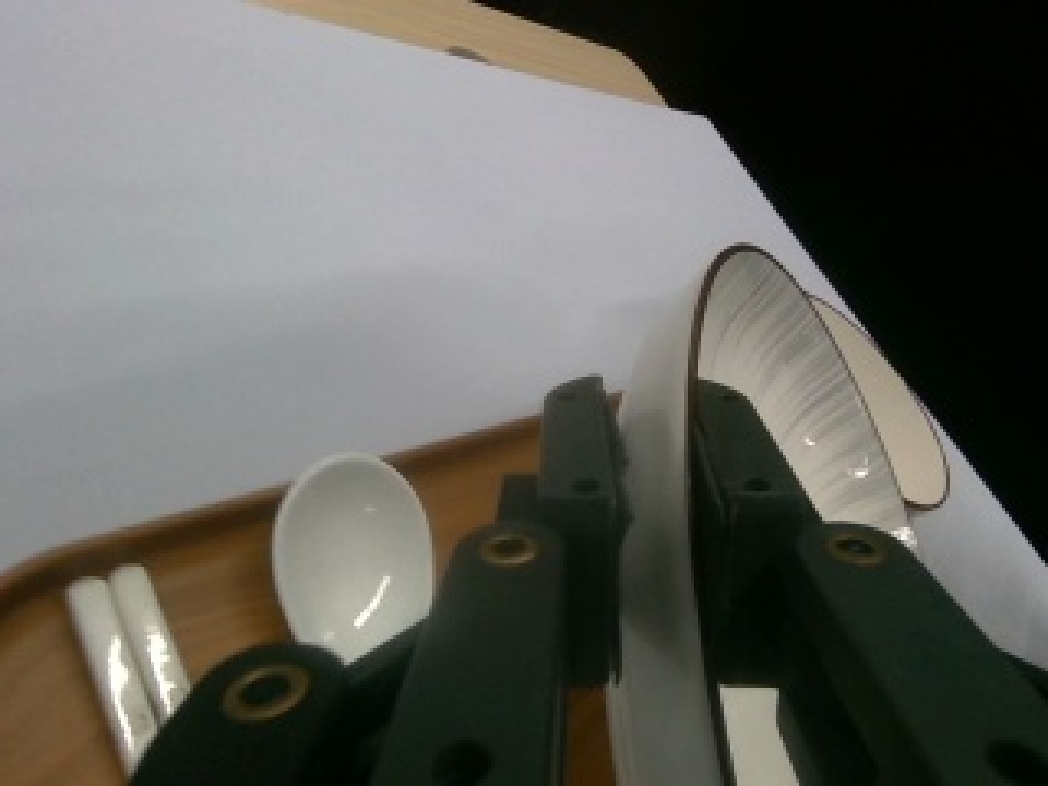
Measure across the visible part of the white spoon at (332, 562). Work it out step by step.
Real span ≈ 4.3 cm
Edge pixels: (276, 585), (428, 524)
Apparent span = √((428 − 276)² + (585 − 524)²) = 164 px
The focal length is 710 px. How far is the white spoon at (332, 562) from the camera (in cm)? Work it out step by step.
Depth = focal length × real span ÷ apparent span = 710 × 4.3 ÷ 164 = 18.6 cm
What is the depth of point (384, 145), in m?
0.311
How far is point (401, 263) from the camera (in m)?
0.278
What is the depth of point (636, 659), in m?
0.084
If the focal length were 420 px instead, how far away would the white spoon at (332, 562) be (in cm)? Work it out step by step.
Depth = focal length × real span ÷ apparent span = 420 × 4.3 ÷ 164 = 11.0 cm
